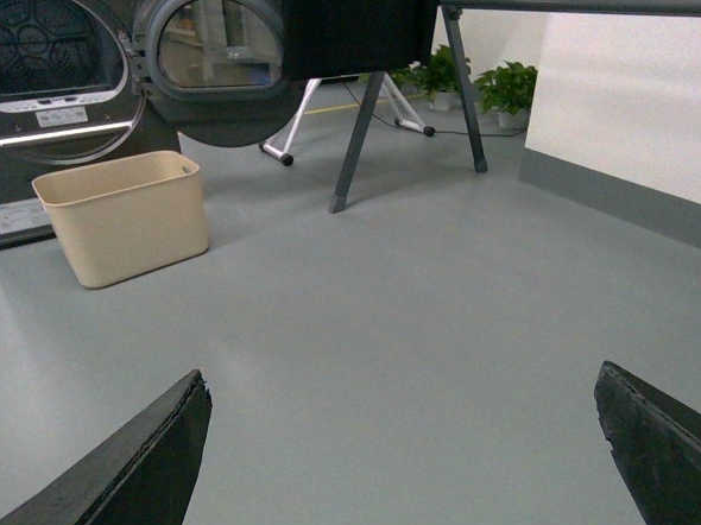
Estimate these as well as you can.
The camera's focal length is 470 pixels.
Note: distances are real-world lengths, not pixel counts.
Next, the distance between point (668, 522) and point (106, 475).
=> The distance is about 9.2 centimeters.
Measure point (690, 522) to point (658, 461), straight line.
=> The distance is about 0.9 centimeters.
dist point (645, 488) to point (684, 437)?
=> Estimated: 1.6 centimeters.
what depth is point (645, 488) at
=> Estimated at 8.4 centimeters.
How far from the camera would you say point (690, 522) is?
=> 7.5 centimeters or so.
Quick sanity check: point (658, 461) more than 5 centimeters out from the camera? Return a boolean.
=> true
